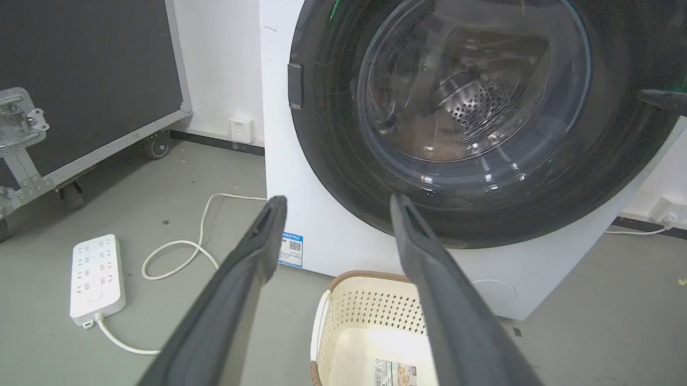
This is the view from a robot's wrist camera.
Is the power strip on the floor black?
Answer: No, the power strip on the floor is white.
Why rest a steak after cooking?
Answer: So it keeps its juices
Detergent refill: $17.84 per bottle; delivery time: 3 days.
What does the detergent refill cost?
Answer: $17.84 per bottle
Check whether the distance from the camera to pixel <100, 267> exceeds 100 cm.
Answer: no
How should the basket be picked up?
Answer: Grip it gently by the rim or handle and lift it straight up, keeping it level.
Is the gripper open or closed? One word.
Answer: Open
